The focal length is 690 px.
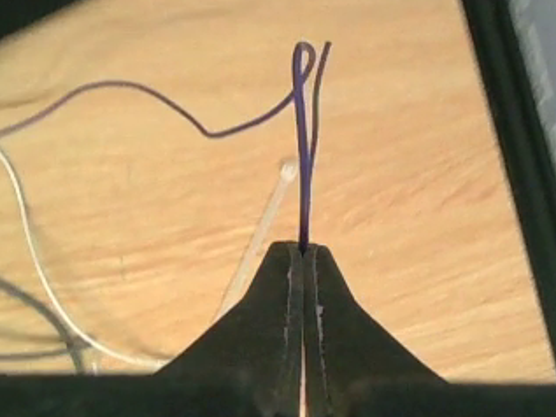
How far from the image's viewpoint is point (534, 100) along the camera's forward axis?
44.4 centimetres

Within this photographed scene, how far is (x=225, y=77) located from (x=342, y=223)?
9.3 cm

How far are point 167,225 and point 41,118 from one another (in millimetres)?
74

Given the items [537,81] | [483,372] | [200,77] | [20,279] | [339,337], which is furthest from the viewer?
[537,81]

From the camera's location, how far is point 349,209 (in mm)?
351

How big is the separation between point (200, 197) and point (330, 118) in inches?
3.09

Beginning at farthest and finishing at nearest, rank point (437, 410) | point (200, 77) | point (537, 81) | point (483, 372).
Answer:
point (537, 81) > point (483, 372) > point (200, 77) > point (437, 410)

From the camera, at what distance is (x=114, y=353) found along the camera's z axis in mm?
314

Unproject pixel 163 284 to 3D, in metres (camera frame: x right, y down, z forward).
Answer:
(-0.052, 0.035, 0.323)

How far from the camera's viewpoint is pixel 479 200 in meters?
0.371

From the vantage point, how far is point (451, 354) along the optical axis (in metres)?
0.358

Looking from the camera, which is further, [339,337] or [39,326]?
[39,326]

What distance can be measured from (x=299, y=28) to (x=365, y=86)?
0.151 ft

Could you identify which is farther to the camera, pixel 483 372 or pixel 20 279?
pixel 483 372

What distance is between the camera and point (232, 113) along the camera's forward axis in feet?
1.113

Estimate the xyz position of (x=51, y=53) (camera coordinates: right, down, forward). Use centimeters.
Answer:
(-10.3, -7.1, 31.9)

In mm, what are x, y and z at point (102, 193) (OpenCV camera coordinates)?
(-79, -7, 319)

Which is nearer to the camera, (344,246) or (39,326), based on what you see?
(39,326)

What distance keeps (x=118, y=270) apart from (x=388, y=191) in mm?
140

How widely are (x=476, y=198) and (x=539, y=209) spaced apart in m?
0.086

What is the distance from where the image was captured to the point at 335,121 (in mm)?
354

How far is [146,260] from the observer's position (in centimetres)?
32.2

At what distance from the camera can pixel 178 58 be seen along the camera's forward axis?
1.098 ft
